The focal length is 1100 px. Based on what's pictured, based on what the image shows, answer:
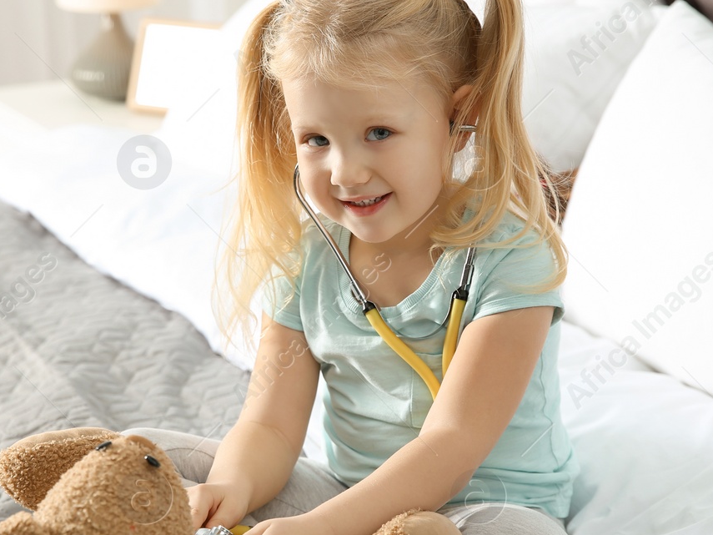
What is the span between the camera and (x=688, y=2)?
1.59 metres

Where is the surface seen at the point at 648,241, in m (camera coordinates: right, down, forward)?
(0.31, -0.03, 1.19)

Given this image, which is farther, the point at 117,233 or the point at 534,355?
the point at 117,233

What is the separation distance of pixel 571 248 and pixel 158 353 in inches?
20.3

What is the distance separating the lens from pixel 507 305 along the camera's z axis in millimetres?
908

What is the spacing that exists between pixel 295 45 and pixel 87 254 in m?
0.80

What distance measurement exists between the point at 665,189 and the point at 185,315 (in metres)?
0.62

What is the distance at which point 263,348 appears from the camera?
1.06m

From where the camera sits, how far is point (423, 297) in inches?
37.9

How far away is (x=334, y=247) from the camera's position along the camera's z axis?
1.00m

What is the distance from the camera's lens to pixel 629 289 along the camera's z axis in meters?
1.21

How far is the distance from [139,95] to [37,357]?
4.26ft

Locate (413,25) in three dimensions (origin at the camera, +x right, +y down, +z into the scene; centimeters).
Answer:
(5, -20, 91)

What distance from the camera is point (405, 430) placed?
0.98 meters

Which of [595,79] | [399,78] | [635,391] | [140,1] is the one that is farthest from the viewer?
[140,1]

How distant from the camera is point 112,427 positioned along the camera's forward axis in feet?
3.83

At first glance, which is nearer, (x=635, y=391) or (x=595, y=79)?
(x=635, y=391)

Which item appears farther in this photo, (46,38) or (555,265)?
(46,38)

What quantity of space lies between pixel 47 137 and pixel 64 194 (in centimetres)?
28

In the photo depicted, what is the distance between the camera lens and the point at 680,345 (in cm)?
115

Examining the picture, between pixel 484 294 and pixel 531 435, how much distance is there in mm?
142

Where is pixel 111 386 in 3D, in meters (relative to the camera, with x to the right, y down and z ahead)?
(-0.29, 0.14, 1.26)

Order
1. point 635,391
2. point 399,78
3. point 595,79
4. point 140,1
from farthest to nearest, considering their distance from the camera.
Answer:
point 140,1, point 595,79, point 635,391, point 399,78
